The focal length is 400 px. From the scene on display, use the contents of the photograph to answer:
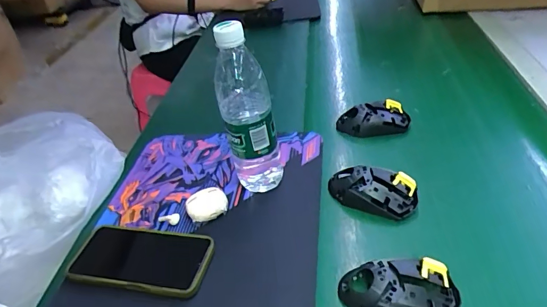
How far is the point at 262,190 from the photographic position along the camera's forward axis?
0.56 m

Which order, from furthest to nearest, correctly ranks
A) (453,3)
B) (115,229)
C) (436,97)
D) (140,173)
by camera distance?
(453,3)
(436,97)
(140,173)
(115,229)

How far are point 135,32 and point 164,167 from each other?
2.966ft

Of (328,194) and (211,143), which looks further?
(211,143)

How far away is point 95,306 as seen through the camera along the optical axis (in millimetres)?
439

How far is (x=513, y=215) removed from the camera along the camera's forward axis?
57.5 centimetres

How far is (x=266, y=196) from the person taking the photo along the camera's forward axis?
1.805 ft

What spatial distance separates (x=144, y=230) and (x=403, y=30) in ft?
2.80

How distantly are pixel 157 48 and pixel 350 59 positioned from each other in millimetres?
708

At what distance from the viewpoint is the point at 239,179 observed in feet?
1.86

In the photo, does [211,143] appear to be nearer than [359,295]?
No

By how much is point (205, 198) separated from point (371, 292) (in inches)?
9.40

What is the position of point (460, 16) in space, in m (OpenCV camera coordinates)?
(0.461, -0.339, 0.989)

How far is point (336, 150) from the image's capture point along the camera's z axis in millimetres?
630

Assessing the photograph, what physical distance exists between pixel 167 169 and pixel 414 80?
525 millimetres

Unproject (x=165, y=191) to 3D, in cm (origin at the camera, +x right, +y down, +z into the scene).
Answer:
(-15.6, 5.5, 58.0)

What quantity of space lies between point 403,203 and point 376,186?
0.126 feet

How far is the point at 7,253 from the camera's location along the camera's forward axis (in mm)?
475

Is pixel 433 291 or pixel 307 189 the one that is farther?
pixel 307 189

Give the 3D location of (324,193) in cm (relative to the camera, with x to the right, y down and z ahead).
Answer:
(7.1, 5.6, 55.7)

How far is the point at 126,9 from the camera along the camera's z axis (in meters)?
1.24

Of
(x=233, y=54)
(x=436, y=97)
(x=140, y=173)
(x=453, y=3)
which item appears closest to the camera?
(x=233, y=54)

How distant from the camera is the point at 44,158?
0.62 metres
